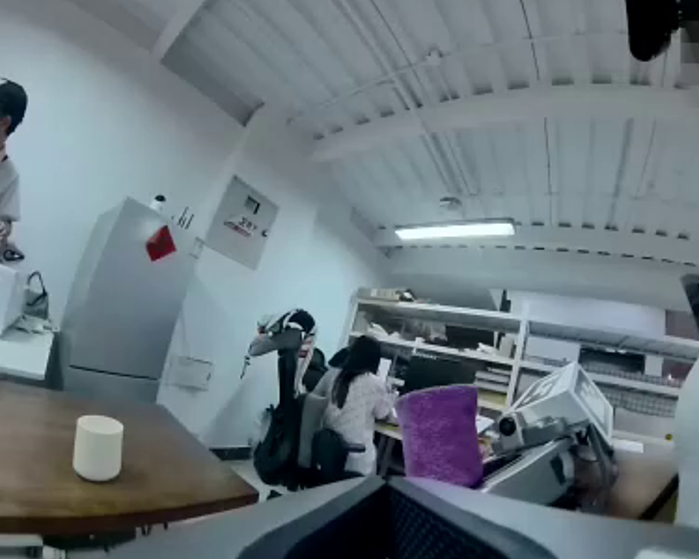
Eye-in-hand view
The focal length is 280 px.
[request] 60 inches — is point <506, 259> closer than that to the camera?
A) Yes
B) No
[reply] B
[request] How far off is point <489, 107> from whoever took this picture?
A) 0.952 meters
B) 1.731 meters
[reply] B
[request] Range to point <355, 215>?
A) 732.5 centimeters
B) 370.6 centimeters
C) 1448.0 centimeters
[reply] B
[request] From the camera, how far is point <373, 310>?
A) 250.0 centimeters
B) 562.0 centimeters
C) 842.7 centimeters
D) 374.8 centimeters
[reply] D
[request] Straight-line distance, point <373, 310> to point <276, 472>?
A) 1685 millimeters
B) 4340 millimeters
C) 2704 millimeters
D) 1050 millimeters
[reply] C
